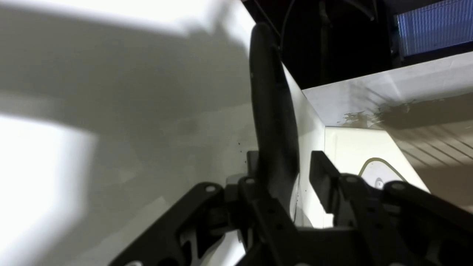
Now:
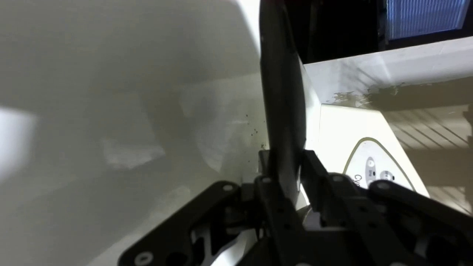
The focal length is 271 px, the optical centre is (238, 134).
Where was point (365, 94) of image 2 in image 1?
[376, 113]
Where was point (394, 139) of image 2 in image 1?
[402, 158]
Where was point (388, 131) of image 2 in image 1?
[396, 151]
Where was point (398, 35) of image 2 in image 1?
[413, 51]
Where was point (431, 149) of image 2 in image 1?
[450, 166]
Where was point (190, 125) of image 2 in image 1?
[181, 156]
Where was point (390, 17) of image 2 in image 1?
[403, 35]
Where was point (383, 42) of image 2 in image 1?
[397, 59]
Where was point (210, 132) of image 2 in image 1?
[202, 162]
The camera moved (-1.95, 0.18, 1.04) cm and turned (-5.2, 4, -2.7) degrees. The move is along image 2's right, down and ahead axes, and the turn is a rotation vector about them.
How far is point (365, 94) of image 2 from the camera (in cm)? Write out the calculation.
Same point in image 1: (376, 113)
Lens distortion: small
Corrected for the turn = (376, 113) rotated by (5.2, -4, 2.7) degrees = (356, 95)
Disparity in x = 356 - 365 = -9 px, too small to triangulate
Depth ≈ 71.8 cm
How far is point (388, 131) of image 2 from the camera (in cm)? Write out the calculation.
Same point in image 1: (396, 151)
Lens distortion: small
Corrected for the turn = (396, 151) rotated by (5.2, -4, 2.7) degrees = (371, 133)
Disparity in x = 371 - 388 = -17 px
Pixels from centre = 371 - 238 = 133 px
Depth = (focal length × move right - pixels from centre × move ahead) / disparity = (271 × (-1.95) - 133 × 1.04) / (-17) = (-528.45 - 138.32) / (-17) = -666.77 / (-17) = 39.2 cm
